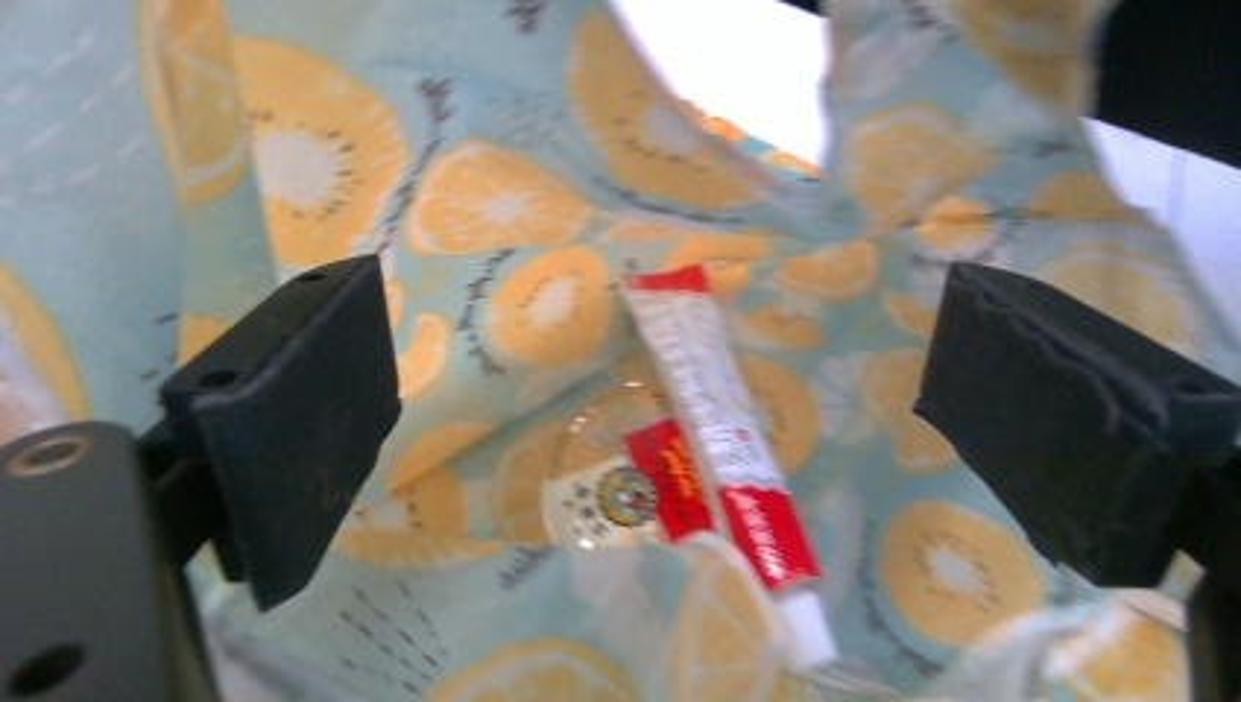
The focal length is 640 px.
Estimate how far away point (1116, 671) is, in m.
0.196
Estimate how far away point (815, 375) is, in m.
0.238
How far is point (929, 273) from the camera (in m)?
0.255
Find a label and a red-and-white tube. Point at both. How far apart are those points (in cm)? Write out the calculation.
Label: pixel (601, 495), depth ≈ 18.8 cm
Red-and-white tube: pixel (718, 440), depth ≈ 18.1 cm
Difference in the image plane ≈ 3.8 cm
Depth difference = 18.8 − 18.1 = 0.7 cm
Total distance = √(difference in the image plane² + depth difference²) = √(3.8² + 0.7²) = 3.9 cm
